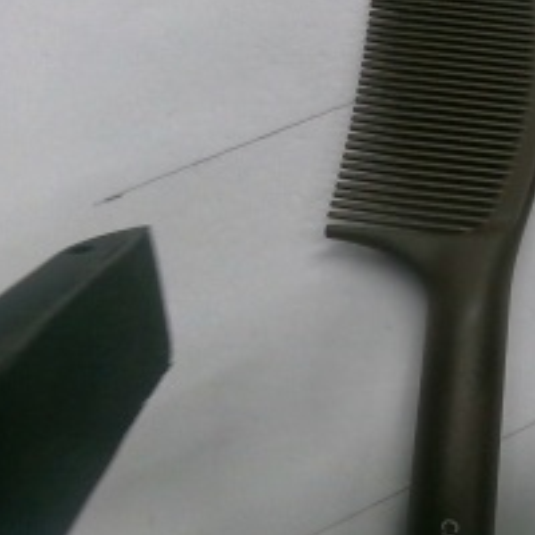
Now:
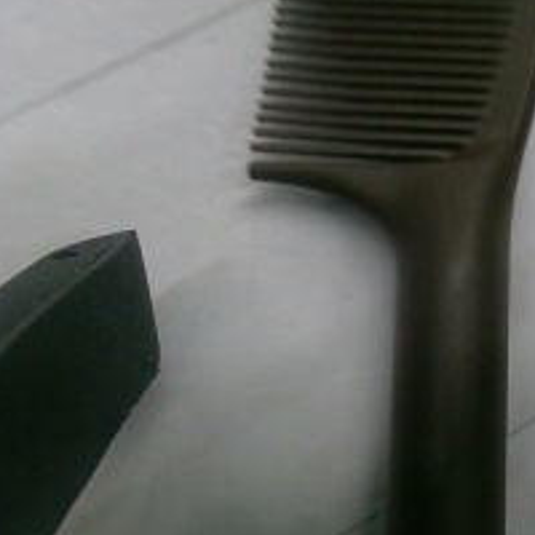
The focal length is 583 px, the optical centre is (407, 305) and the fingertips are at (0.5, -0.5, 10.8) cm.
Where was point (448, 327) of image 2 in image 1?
[463, 351]
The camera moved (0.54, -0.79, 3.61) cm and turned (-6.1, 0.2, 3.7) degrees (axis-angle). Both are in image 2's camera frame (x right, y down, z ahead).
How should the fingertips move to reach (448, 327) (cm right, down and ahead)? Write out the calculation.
In image 1: (463, 351)
Lens distortion: small
Corrected for the turn = (463, 351) rotated by (6.1, -0.2, -3.7) degrees = (462, 285)
Shift in y = 285 - 327 = -42 px
Pixels from centre = 285 - 305 = -20 px
Depth = (focal length · move down - pixels from centre · move ahead) / shift = (583 · (-0.79) - (-20) · 3.61) / (-42) = (-460.57 - (-72.2)) / (-42) = -388.37 / (-42) = 9.2 cm
Right of the camera = (x - centre x) · depth / focal length = (448 - 407) · 9.2 / 583 = 0.6 cm
Down from the camera = (y - centre y) · depth / focal length = (327 - 305) · 9.2 / 583 = 0.3 cm
From the fingertips = (right, down, depth) - fingertips = (0.6, 0.3, 9.2) - (0.5, -0.5, 10.8) = (0.1, 0.8, -1.6) cm
Between the fingers? yes
